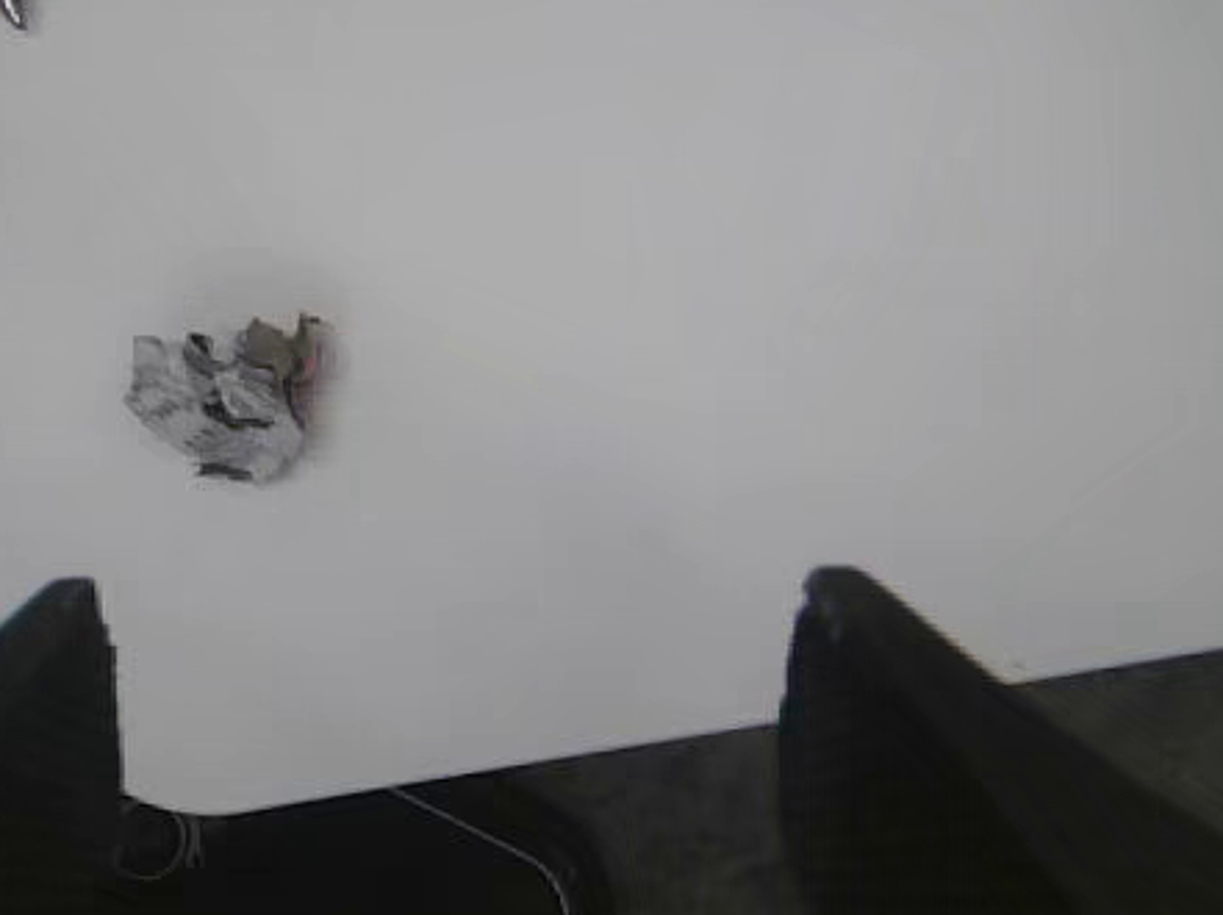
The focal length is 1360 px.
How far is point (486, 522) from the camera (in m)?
0.352
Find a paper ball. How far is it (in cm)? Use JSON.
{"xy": [226, 400], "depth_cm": 33.6}
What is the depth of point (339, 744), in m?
0.348
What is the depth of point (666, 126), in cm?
36.1
